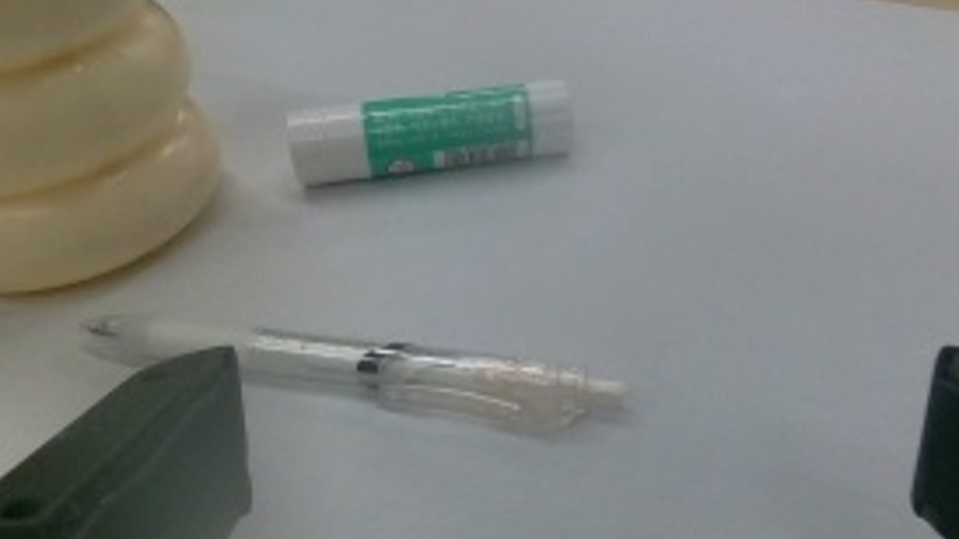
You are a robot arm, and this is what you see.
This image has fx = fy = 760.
### Hey, how wide's the glue stick at pixel (390, 138)?
24mm

### What does the glue stick at pixel (390, 138) measure lengthwise?
93mm

### Please report the distance between the lens and the glue stick at pixel (390, 138).
254mm

